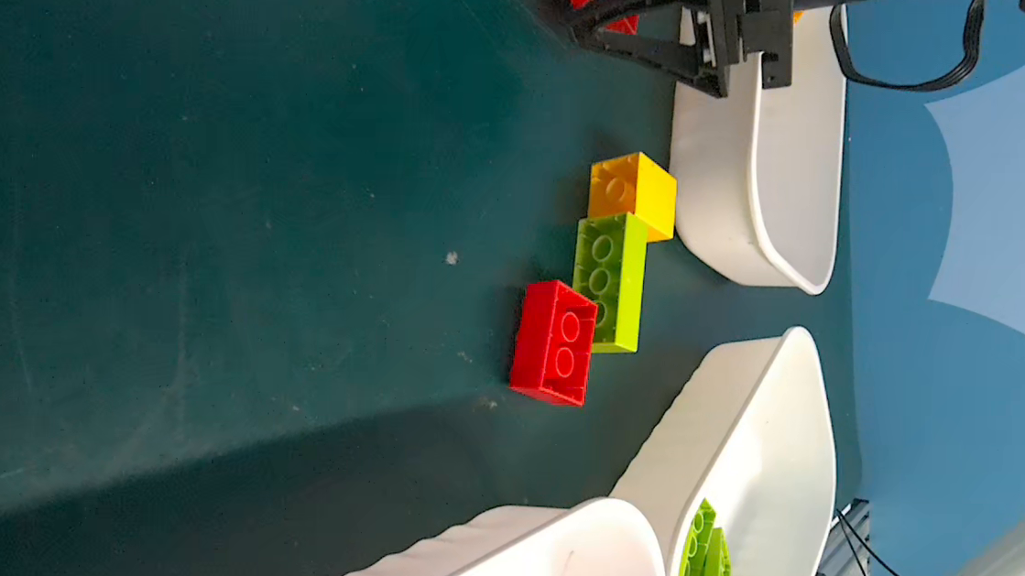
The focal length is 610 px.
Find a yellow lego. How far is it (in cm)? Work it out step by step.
Pixel: (631, 185)
Endpoints: (591, 193), (675, 199)
Apparent span = √((675 − 591)² + (199 − 193)²) = 84 px
Actual span ≈ 4.5 cm
Distance from the camera = focal length × actual span ÷ apparent span = 610 × 4.5 ÷ 84 = 32.7 cm
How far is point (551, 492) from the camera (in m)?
0.306
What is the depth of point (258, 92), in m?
0.194
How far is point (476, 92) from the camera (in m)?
0.264
